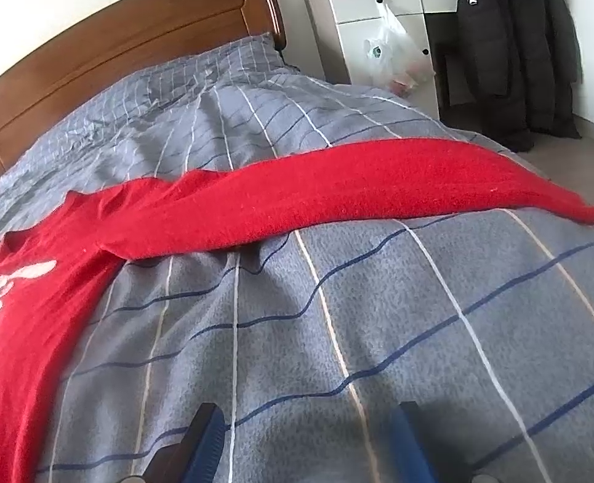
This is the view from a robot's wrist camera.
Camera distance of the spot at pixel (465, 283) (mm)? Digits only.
136
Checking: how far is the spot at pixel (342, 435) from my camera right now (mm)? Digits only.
107
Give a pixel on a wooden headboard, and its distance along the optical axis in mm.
(104, 52), 1532 mm
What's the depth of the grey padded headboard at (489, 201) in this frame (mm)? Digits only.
no grey padded headboard visible
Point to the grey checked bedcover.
(485, 360)
